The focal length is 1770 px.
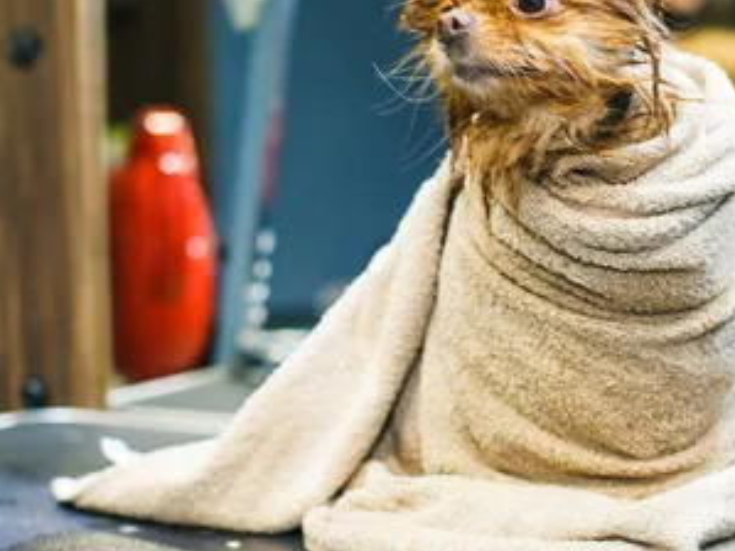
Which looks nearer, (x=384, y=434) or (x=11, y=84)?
(x=384, y=434)

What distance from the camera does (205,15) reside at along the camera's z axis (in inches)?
98.6

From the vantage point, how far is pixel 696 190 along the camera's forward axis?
1.10 meters

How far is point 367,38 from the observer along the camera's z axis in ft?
6.34

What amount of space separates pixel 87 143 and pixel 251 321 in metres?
0.41

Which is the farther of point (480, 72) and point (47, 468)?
point (47, 468)

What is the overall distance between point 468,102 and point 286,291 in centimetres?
107

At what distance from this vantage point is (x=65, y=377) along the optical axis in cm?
195

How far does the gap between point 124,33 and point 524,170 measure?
4.74ft

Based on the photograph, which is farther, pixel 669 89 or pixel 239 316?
pixel 239 316

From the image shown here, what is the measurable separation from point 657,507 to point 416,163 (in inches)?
15.3

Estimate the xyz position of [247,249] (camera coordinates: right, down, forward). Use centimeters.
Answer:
(-15, -3, 225)

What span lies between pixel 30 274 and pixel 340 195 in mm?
354

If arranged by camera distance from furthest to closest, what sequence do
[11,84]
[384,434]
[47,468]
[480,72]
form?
[11,84]
[47,468]
[384,434]
[480,72]

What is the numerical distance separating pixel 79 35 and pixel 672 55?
0.90 m

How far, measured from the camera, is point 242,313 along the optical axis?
225 centimetres

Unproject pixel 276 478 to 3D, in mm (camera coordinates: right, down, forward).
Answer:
(-67, 149, 1308)

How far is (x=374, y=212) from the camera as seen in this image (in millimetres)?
1808

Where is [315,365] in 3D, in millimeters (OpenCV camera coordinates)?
(-38, 66, 1314)

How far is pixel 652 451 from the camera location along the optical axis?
1.17m

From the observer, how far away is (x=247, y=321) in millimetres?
2251

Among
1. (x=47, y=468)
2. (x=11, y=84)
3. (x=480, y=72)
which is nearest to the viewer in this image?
(x=480, y=72)

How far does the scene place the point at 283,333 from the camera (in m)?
2.23
